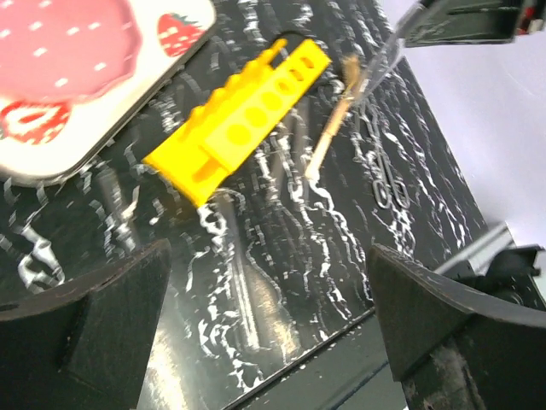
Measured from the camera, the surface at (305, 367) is 37cm away.
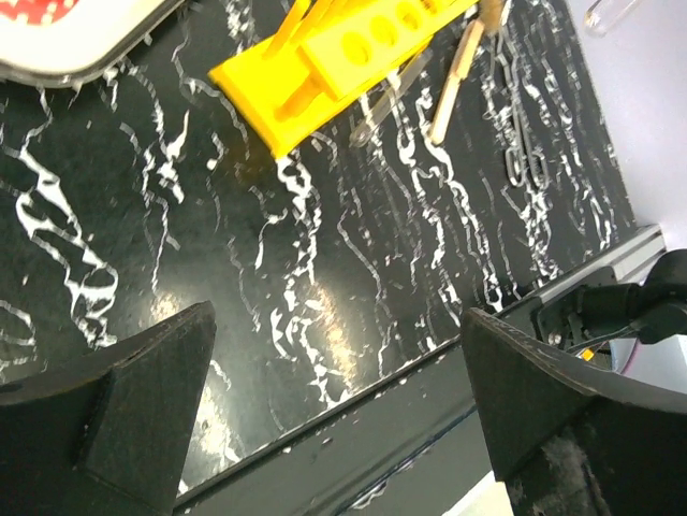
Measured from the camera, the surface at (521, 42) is 55cm away.
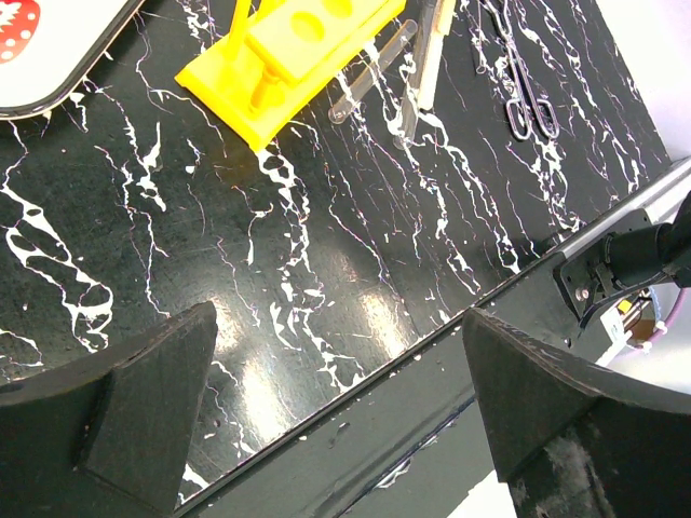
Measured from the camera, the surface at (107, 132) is 28cm away.
